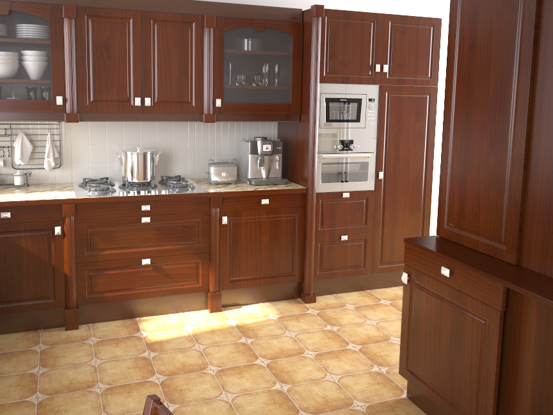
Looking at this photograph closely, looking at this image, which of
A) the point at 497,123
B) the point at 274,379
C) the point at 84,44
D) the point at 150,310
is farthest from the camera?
the point at 150,310

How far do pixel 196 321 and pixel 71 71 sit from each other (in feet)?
5.66

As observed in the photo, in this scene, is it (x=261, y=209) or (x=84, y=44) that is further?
(x=261, y=209)

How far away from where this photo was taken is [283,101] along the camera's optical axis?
12.7 feet

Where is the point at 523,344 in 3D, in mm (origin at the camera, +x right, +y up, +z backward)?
(899, -498, -2100)

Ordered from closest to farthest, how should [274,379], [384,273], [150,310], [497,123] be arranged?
[497,123] < [274,379] < [150,310] < [384,273]

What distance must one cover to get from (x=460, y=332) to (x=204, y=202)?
190 cm

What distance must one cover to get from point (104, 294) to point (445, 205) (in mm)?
2159

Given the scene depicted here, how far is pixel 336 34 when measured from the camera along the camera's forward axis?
3798 mm

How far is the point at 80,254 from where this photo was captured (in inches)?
137

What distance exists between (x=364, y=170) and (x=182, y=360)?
1.85 m

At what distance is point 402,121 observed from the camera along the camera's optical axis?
412 centimetres

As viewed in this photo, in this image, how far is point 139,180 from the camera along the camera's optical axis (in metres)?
3.69

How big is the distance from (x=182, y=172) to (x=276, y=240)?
0.89m

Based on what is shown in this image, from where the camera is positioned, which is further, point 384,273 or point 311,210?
point 384,273

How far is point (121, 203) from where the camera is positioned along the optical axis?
11.5 ft

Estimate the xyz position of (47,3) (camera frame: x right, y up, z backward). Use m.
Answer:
(-1.34, 1.19, -3.24)

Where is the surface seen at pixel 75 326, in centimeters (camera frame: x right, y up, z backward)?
(-122, -72, -350)

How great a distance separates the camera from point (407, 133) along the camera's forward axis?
4.15 meters

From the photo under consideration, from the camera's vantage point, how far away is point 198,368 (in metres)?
3.06

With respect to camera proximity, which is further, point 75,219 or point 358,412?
point 75,219

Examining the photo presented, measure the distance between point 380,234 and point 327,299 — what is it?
0.63m

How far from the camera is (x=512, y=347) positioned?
2.15m
